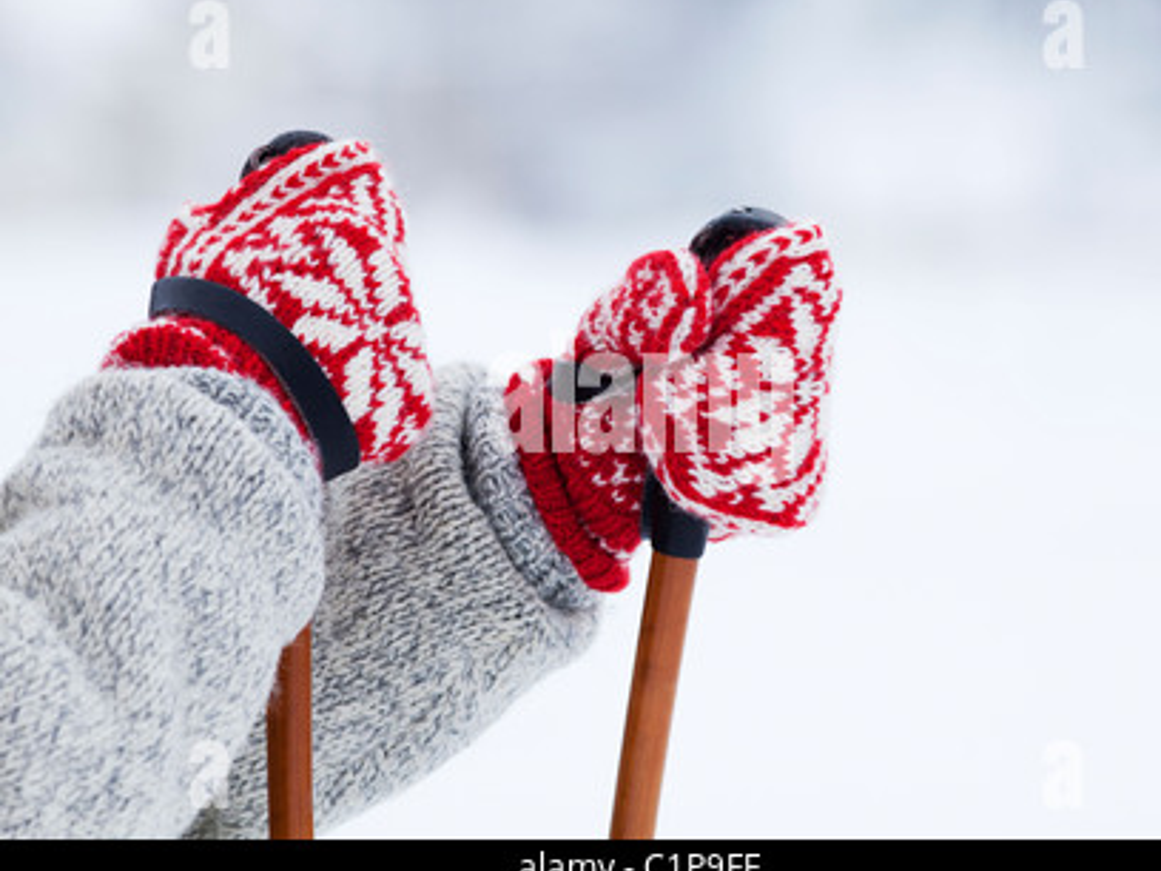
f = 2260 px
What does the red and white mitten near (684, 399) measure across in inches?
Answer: roughly 5.0 inches
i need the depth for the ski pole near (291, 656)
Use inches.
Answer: Estimated at 37.1 inches.
